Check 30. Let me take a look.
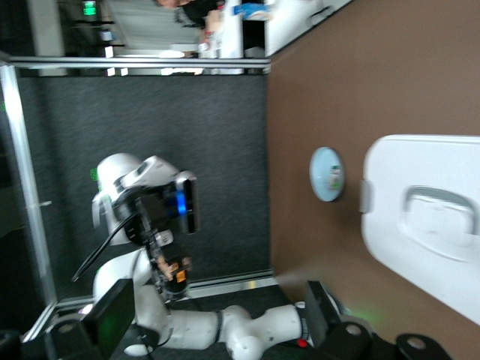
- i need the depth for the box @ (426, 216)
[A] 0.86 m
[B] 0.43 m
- [B] 0.43 m
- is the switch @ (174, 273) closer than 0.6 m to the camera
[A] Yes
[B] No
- [A] Yes
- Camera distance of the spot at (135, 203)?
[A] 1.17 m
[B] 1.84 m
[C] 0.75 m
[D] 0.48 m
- [D] 0.48 m
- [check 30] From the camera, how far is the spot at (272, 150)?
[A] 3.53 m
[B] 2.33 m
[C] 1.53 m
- [C] 1.53 m
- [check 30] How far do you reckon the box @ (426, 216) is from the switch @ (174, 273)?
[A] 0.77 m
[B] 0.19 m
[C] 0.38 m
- [C] 0.38 m
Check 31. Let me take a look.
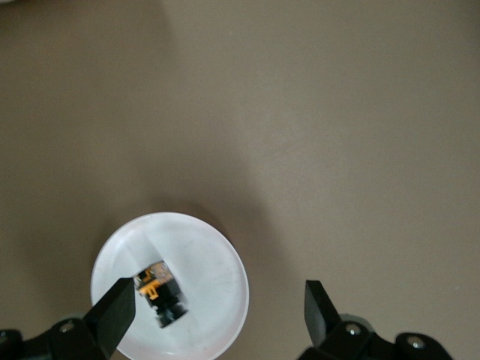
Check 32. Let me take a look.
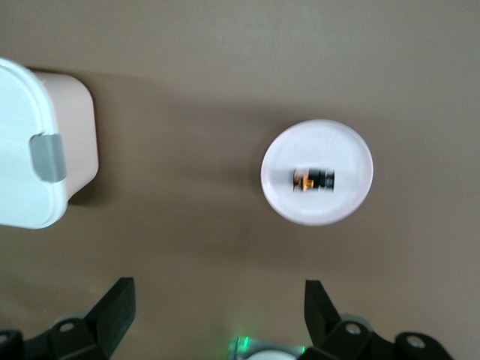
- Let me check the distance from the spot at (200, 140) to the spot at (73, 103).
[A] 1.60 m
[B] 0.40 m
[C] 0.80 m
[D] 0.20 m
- [D] 0.20 m
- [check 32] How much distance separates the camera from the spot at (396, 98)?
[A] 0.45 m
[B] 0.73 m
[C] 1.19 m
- [A] 0.45 m
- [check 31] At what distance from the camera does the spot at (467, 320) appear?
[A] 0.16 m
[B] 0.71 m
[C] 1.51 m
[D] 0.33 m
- [D] 0.33 m
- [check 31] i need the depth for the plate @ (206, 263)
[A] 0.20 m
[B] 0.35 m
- [B] 0.35 m
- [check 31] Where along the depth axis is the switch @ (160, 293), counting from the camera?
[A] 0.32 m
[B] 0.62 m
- [A] 0.32 m
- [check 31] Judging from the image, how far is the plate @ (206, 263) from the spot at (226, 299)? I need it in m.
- 0.05 m
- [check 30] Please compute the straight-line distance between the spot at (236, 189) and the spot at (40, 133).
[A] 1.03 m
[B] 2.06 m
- [A] 1.03 m
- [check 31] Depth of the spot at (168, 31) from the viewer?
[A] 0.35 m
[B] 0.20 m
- [A] 0.35 m
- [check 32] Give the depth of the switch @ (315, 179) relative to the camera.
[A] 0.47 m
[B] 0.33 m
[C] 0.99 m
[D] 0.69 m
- [A] 0.47 m
